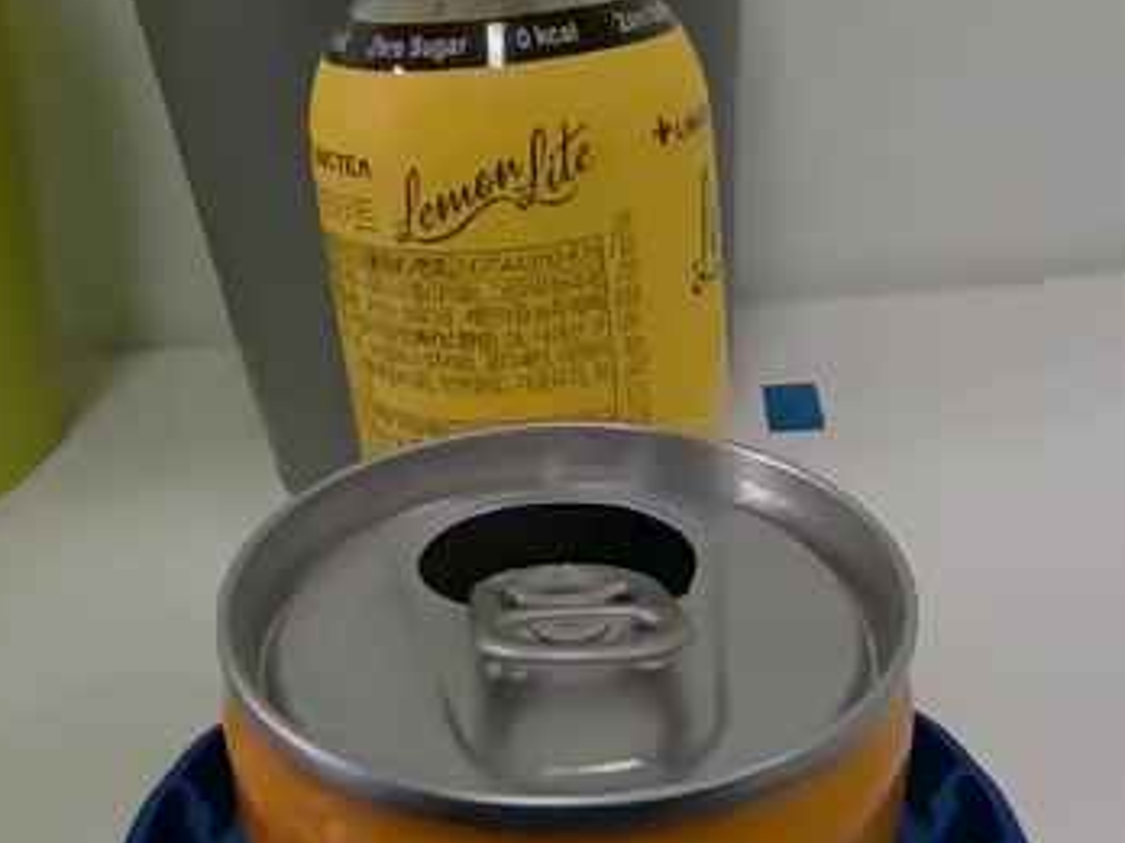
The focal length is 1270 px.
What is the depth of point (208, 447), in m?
0.453
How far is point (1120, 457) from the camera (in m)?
0.386
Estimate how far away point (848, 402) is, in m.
0.440
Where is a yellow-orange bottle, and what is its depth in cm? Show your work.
Pixel: (505, 166)
Endpoints: (314, 97), (698, 71)
Size in pixels = sqrt((698 - 314)**2 + (97 - 71)**2) = 385 px
True size ~ 5.7 cm
Distance = focal length * true size / size in pixels = 1270 * 5.7 / 385 = 18.8 cm
